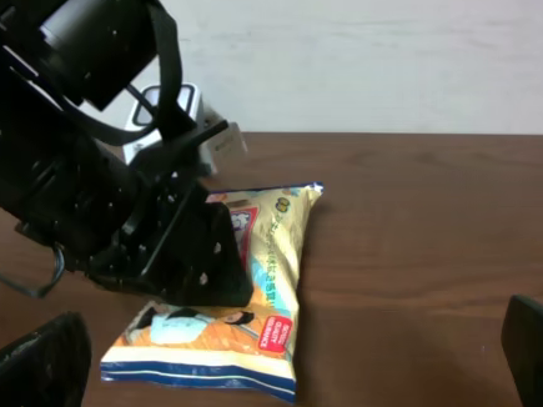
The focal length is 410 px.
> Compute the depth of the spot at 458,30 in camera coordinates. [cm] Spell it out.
Forty-eight centimetres
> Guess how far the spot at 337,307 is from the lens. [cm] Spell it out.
Thirty-one centimetres
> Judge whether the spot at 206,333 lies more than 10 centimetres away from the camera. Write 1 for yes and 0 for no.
1
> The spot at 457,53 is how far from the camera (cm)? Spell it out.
Fifty centimetres
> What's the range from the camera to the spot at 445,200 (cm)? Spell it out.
Forty-two centimetres
